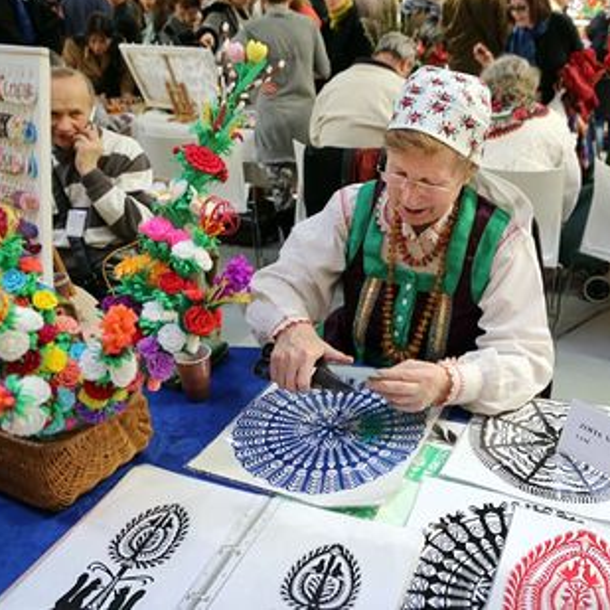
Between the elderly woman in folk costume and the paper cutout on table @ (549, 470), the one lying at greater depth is the elderly woman in folk costume.
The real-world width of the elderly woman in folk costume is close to 0.52 metres.
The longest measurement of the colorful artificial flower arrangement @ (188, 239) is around 0.59 metres.
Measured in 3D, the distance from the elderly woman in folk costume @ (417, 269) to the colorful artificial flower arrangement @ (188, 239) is 0.53 metres.
